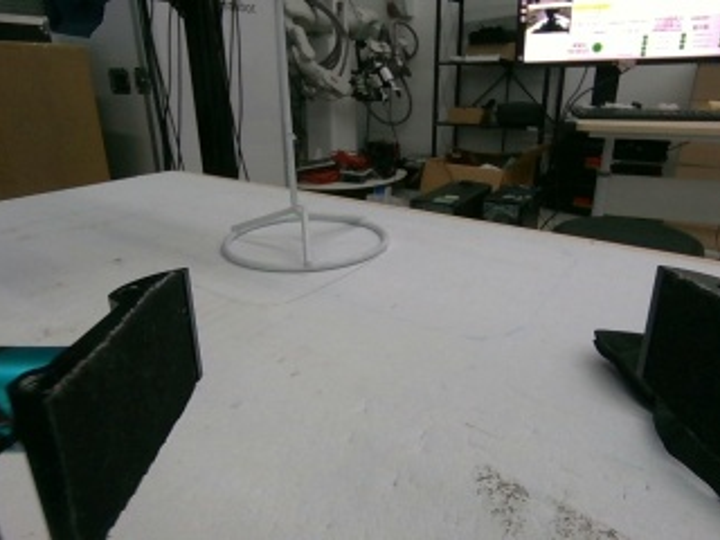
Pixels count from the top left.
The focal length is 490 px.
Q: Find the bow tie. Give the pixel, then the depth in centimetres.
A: I don't see any bow tie in this image.
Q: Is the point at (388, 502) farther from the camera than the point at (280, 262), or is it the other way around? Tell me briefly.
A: The point at (280, 262), it's more distant.
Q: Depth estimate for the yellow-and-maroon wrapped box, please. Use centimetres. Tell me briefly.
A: This photo doesn't show any yellow-and-maroon wrapped box.
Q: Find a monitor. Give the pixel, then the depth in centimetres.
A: (631, 28), 145.4 centimeters
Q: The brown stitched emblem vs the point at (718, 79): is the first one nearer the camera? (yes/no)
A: This photo doesn't show any brown stitched emblem.
